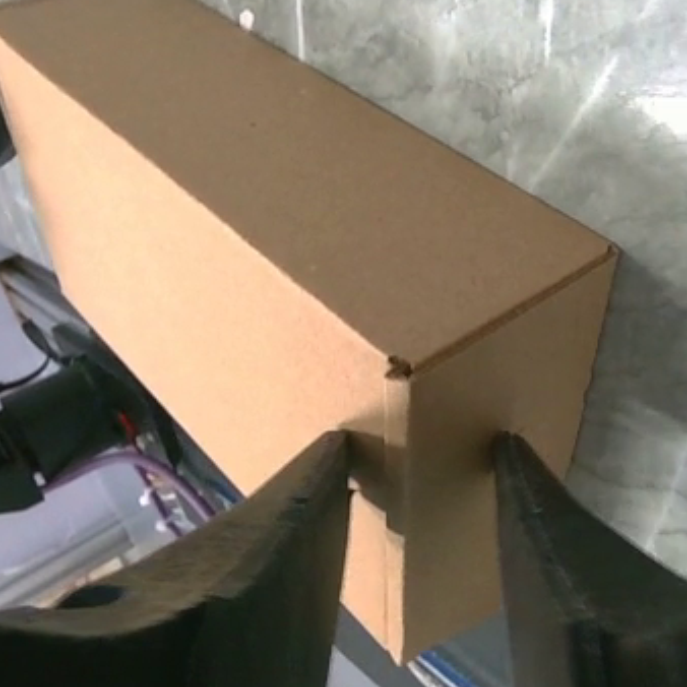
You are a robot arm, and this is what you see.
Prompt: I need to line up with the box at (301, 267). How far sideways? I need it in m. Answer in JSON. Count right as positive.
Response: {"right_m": -0.020}

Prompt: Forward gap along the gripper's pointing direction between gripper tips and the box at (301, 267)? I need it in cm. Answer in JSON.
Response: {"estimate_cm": 1.6}

